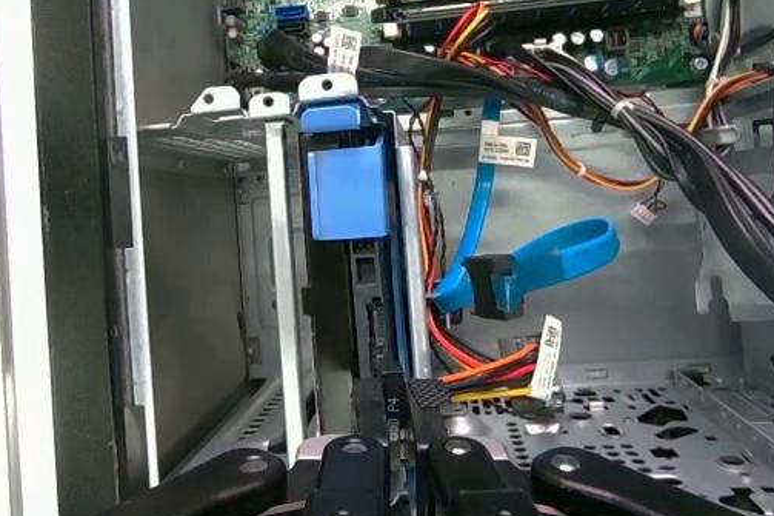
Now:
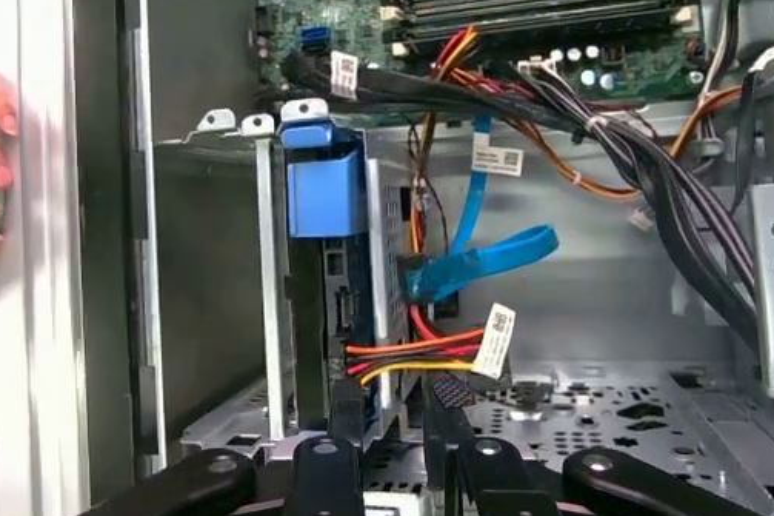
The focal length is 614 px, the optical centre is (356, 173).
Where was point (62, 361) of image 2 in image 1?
out of view
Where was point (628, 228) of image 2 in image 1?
[631, 222]
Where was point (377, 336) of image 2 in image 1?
[416, 355]
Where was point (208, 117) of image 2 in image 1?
[205, 97]
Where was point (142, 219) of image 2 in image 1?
[125, 222]
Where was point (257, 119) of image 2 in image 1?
[268, 98]
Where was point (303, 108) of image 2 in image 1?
[327, 85]
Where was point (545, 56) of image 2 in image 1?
[548, 39]
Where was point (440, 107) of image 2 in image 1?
[449, 91]
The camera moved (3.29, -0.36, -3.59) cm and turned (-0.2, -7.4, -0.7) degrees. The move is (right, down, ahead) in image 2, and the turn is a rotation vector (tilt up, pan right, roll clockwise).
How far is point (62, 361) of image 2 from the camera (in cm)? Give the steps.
Same point in image 1: out of view, so can't triangulate
Depth by eye ≈ 42.3 cm
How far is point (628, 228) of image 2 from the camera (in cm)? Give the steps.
Same point in image 1: (631, 222)
Lens distortion: small
With the camera's turn undone = (631, 222) rotated by (0.2, 7.4, 0.7) degrees = (732, 227)
Parallax in x = 732 - 628 = 104 px
Pixels from centre = 732 - 356 = 376 px
Depth = (focal length · move right - pixels from centre · move ahead) / parallax = (614 · 3.29 - 376 · (-3.59)) / 104 = (2020.06 - (-1349.84)) / 104 = 3369.9 / 104 = 32.4 cm
